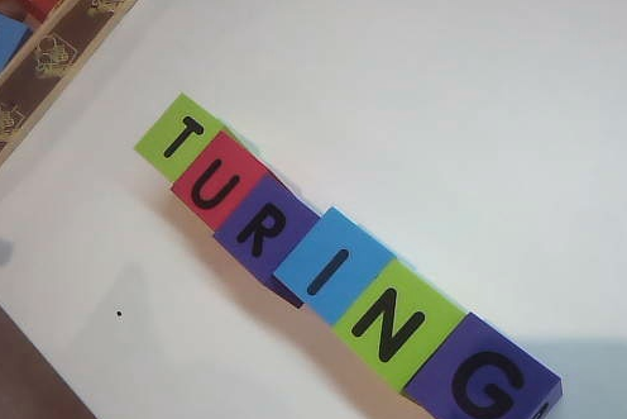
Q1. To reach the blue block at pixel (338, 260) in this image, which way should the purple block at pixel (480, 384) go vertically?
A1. up

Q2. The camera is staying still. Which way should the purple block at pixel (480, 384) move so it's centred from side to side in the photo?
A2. left

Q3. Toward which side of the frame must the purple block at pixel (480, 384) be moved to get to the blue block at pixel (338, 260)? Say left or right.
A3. left

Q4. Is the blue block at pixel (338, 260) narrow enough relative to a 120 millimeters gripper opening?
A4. Yes

